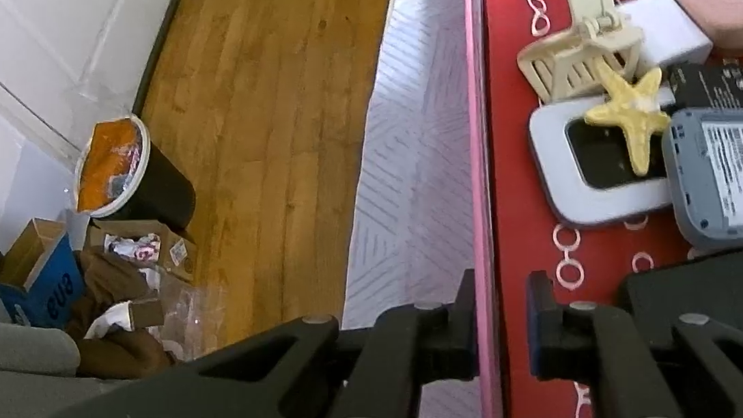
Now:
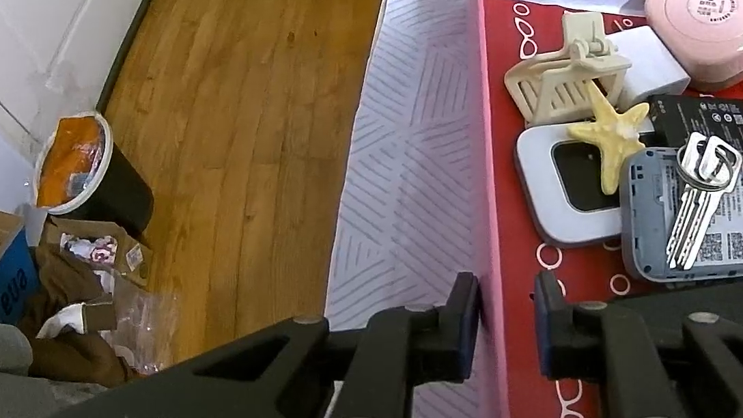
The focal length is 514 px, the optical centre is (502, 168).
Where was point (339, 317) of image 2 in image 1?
[356, 311]
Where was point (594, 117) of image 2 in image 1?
[609, 95]
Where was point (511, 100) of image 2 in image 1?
[524, 80]
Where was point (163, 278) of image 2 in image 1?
[208, 272]
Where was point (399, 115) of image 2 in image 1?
[412, 102]
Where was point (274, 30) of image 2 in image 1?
[305, 19]
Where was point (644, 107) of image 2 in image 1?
[658, 75]
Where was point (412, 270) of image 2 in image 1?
[429, 260]
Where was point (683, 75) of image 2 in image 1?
[704, 41]
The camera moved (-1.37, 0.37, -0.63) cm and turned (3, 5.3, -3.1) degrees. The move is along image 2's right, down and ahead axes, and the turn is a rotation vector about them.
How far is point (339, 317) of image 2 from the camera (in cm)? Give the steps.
Match in image 1: (356, 311)
Lens distortion: too large to triangulate
Depth ≈ 19.6 cm
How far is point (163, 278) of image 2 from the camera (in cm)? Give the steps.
Match in image 1: (208, 272)
Lens distortion: too large to triangulate
Depth ≈ 86.3 cm
